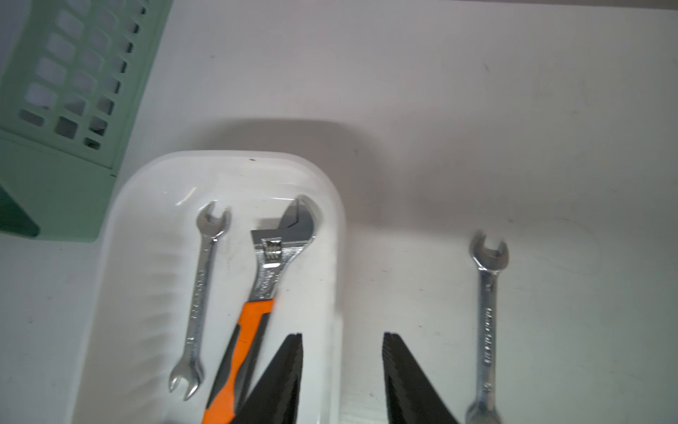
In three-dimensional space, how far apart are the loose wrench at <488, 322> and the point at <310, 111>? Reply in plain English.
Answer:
The actual distance between the loose wrench at <488, 322> and the point at <310, 111> is close to 23.4 cm.
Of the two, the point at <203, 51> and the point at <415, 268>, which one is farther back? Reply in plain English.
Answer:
In this photo, of the point at <203, 51> and the point at <415, 268>, the more distant one is the point at <203, 51>.
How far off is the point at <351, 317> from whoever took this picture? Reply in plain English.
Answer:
Seen from the camera, the point at <351, 317> lies at a depth of 19.6 cm.
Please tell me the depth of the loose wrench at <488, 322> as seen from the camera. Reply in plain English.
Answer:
The loose wrench at <488, 322> sits 19.3 cm from the camera.
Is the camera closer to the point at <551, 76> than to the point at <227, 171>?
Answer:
No
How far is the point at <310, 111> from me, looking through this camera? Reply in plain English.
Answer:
The point at <310, 111> is at a depth of 23.4 cm.
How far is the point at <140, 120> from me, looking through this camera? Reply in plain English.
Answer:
In this image, the depth of the point at <140, 120> is roughly 24.4 cm.
